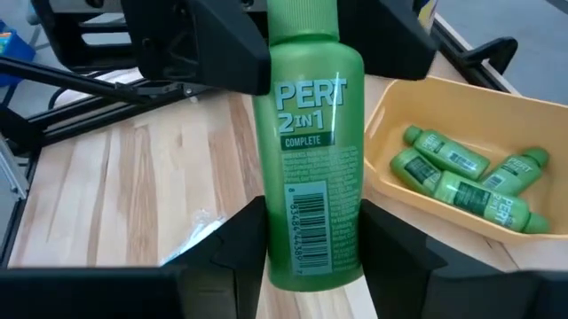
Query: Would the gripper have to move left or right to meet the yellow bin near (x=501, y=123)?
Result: right
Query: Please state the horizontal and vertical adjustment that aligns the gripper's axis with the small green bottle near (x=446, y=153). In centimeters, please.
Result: right: 18.4 cm, then down: 5.8 cm
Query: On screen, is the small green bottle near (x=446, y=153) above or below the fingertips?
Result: above
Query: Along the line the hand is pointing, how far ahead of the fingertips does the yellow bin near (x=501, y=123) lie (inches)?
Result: 9.1 in
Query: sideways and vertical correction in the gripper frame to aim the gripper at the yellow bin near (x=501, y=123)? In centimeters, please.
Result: right: 24.1 cm, then down: 2.1 cm
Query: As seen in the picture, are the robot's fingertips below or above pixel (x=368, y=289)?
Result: above
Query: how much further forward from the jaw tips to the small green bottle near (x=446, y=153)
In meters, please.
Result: 0.231 m
